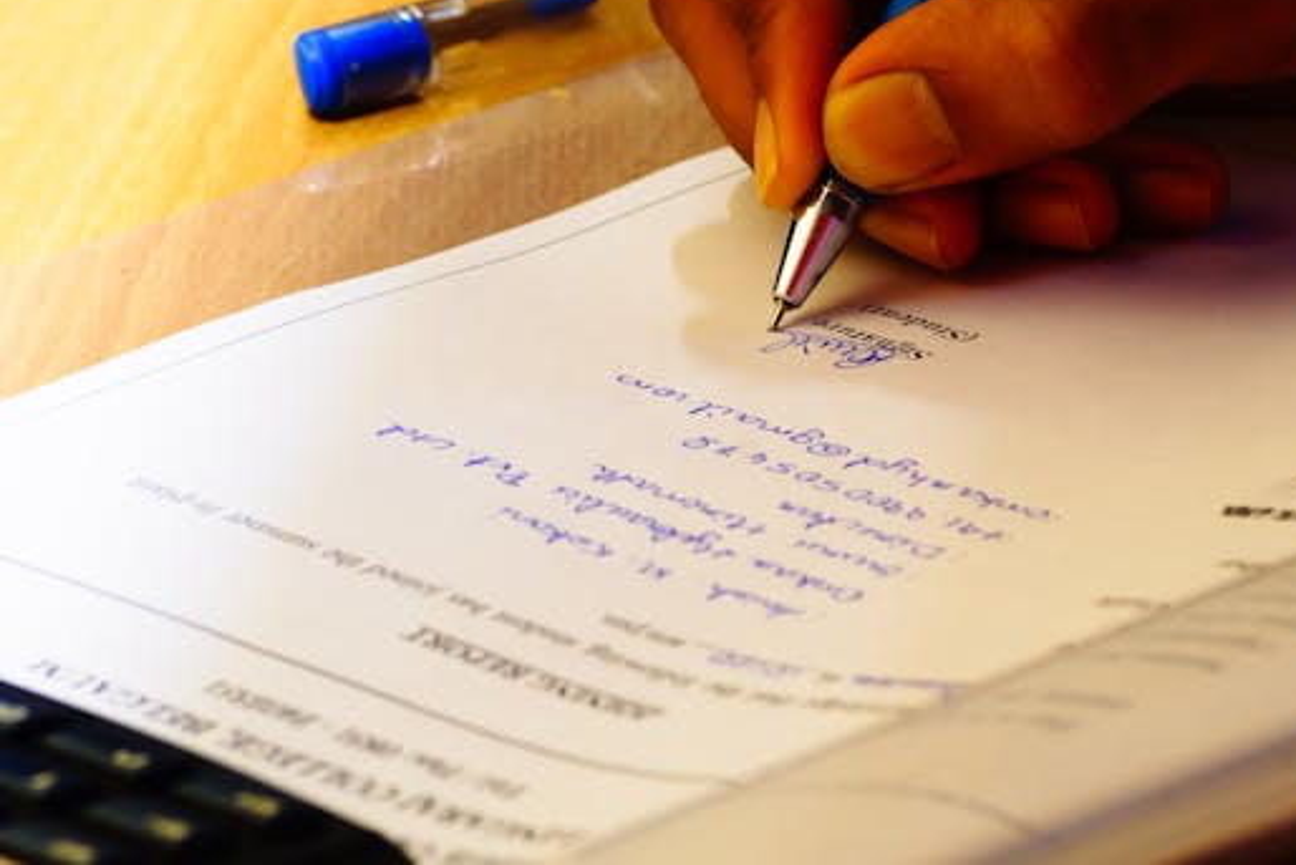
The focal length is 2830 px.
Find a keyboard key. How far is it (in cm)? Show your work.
Position in the image: (114, 752)
Endpoints: (44, 737), (177, 765)
Apparent span = sqrt((177 - 44)^2 + (765 - 737)^2) = 136 px
Actual span ≈ 1.4 cm
Depth = focal length * actual span / apparent span = 2830 * 1.4 / 136 = 29.1 cm
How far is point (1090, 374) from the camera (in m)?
0.359
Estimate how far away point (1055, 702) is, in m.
0.278
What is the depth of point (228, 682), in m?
0.303
